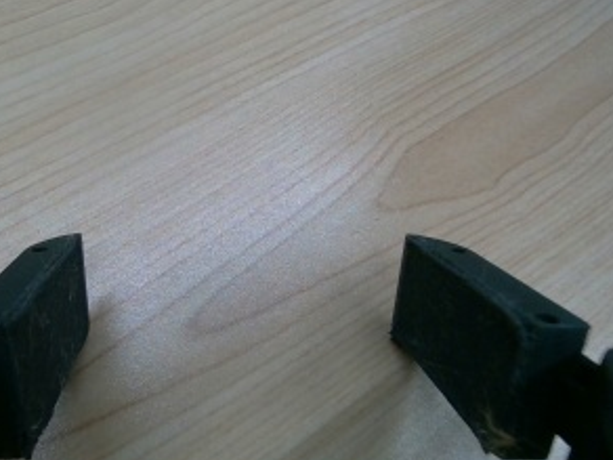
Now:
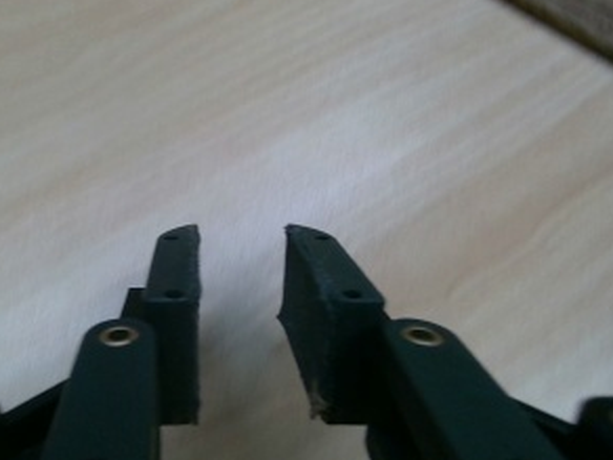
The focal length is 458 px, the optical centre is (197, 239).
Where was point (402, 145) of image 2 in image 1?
[438, 63]
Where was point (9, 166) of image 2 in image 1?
[53, 78]
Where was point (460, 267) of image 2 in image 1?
[504, 165]
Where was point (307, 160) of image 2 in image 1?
[350, 74]
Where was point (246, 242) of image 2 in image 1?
[300, 144]
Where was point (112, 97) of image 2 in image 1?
[152, 18]
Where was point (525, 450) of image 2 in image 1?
on the gripper
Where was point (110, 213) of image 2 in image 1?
[162, 118]
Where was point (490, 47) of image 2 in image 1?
out of view
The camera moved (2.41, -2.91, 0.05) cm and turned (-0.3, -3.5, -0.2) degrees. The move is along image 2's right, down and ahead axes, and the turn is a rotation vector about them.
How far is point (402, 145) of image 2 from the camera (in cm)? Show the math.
Same point in image 1: (438, 63)
Lens distortion: small
With the camera's turn undone = (438, 63) rotated by (0.3, 3.5, 0.2) degrees = (476, 55)
Disparity in y = 55 - 145 = -90 px
Pixels from centre = 55 - 239 = -184 px
Depth = (focal length * move down - pixels from centre * move ahead) / disparity = (458 * (-2.91) - (-184) * 0.05) / (-90) = (-1332.78 - (-9.2)) / (-90) = -1323.58 / (-90) = 14.7 cm
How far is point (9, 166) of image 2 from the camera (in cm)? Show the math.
Same point in image 1: (53, 78)
Lens distortion: small
With the camera's turn undone = (53, 78) rotated by (0.3, 3.5, 0.2) degrees = (84, 78)
Disparity in y = 78 - 166 = -88 px
Pixels from centre = 78 - 239 = -161 px
Depth = (focal length * move down - pixels from centre * move ahead) / disparity = (458 * (-2.91) - (-161) * 0.05) / (-88) = (-1332.78 - (-8.05)) / (-88) = -1324.73 / (-88) = 15.1 cm
